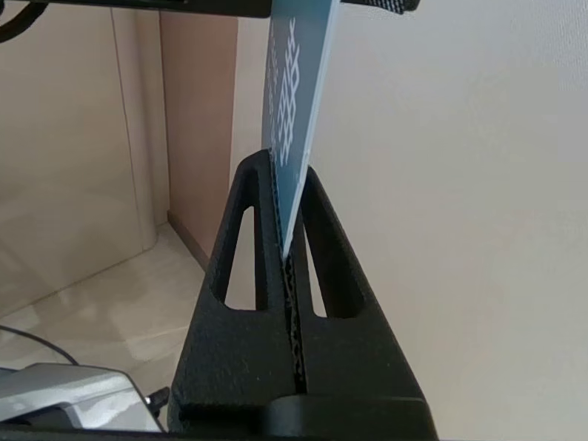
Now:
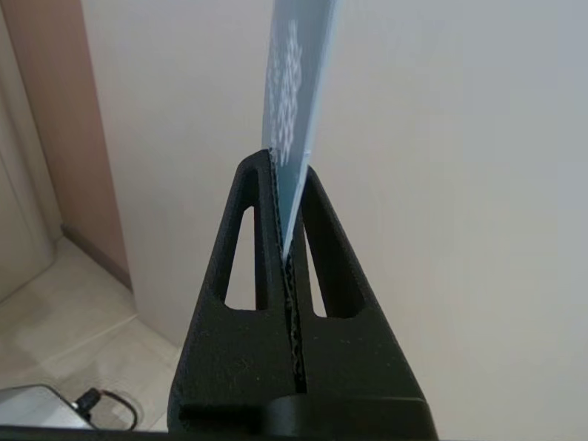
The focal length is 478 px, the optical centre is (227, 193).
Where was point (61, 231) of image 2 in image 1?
[166, 217]
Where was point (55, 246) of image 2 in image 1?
[157, 230]
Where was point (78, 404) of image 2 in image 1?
[150, 399]
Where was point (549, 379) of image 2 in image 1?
out of view
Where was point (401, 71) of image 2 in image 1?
out of view
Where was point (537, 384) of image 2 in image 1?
out of view
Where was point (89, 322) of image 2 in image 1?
[176, 314]
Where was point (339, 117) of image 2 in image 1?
[499, 204]
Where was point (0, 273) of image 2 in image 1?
[106, 246]
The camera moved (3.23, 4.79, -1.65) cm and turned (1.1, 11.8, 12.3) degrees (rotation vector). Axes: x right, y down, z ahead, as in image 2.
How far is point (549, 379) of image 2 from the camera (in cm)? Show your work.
In image 1: out of view, so can't triangulate
Estimated depth ~ 45.0 cm
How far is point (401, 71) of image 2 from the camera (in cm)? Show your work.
In image 1: out of view, so can't triangulate
Estimated depth ~ 37.6 cm
